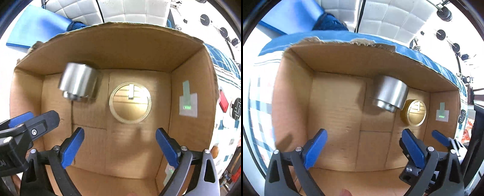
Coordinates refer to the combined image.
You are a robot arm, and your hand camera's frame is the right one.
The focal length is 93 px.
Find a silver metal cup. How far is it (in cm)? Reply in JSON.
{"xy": [390, 94], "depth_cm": 15.4}
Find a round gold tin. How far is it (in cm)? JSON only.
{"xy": [414, 112], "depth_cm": 19.1}
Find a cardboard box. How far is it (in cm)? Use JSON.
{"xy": [336, 113], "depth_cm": 19.2}
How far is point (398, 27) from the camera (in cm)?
42.7
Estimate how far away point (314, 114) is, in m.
0.183
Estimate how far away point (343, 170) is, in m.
0.194
